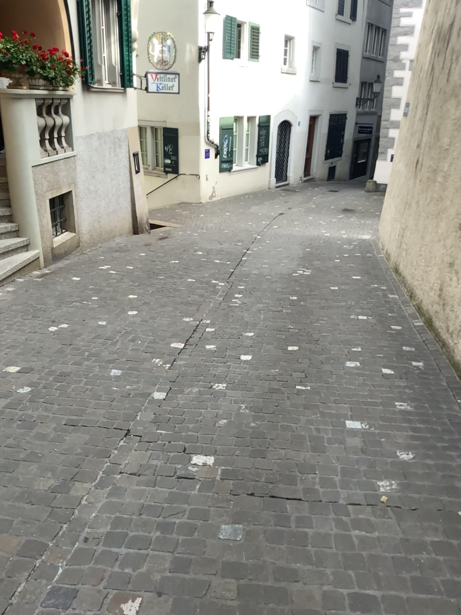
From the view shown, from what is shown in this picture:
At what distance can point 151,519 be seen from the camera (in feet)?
7.46

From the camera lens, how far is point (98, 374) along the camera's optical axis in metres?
3.75

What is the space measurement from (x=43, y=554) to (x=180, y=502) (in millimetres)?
626

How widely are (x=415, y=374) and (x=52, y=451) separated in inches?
107

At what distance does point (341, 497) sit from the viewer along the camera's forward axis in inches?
96.3

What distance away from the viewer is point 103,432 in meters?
2.99

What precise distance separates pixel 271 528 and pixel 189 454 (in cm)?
71

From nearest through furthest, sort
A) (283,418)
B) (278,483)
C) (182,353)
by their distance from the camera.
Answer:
(278,483)
(283,418)
(182,353)

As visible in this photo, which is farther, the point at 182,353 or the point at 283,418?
the point at 182,353

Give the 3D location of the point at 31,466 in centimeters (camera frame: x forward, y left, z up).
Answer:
(263, 103, -85)

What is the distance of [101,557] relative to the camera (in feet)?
6.70

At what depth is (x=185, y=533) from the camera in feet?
7.17

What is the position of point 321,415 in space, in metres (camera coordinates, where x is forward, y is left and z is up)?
(3.28, -0.59, -0.74)

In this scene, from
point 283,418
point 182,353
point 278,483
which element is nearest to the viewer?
point 278,483

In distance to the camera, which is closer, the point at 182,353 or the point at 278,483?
the point at 278,483

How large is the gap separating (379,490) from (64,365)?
8.09ft

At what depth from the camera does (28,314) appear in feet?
16.4

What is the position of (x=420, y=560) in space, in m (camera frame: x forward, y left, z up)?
(2.06, -0.77, -1.05)

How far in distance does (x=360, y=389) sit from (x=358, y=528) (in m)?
1.56

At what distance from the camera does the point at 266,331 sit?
4875 mm

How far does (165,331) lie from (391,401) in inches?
84.2

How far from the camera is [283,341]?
4.66 metres
